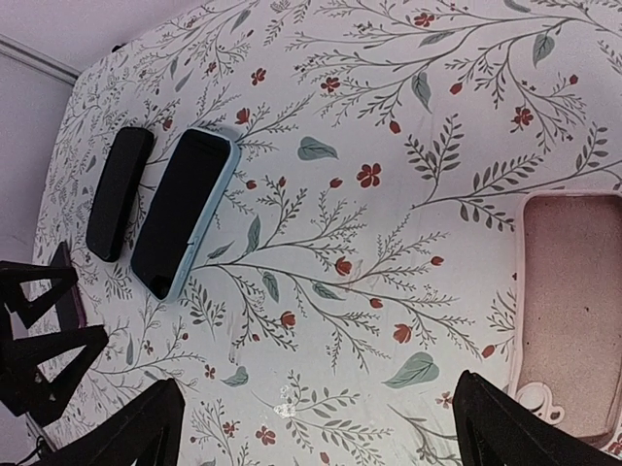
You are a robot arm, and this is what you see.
Give me the range from the camera to the light blue phone case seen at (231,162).
[A] 54.3 centimeters
[B] 117.3 centimeters
[C] 253.4 centimeters
[D] 25.1 centimeters
[D]

Give me the side offset to the light blue phone case, measured from the fingertips.
[A] left 6.4 centimeters
[B] right 6.4 centimeters
[A]

How far should the fingers shift up or down, in the wrist frame, to be in line with the light blue phone case?
[A] up 2.9 centimeters
[B] down 2.9 centimeters
[A]

